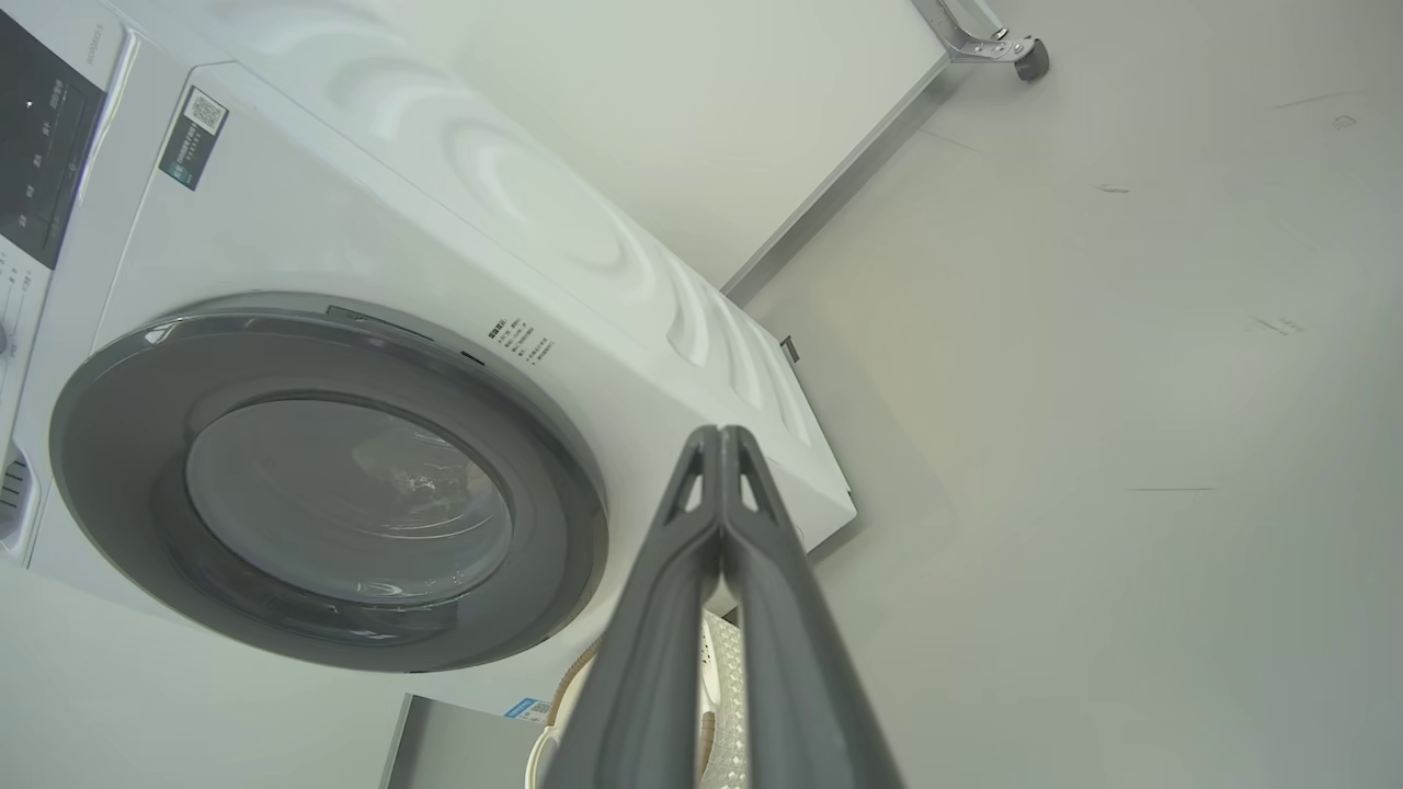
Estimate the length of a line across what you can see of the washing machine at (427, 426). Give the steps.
Physical size ≈ 77.9 cm
Edges: (427, 64), (427, 694)
Apparent size = 694 - 64 = 630 px
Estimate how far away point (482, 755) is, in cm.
102.6
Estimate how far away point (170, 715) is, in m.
1.027
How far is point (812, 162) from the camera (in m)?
1.027
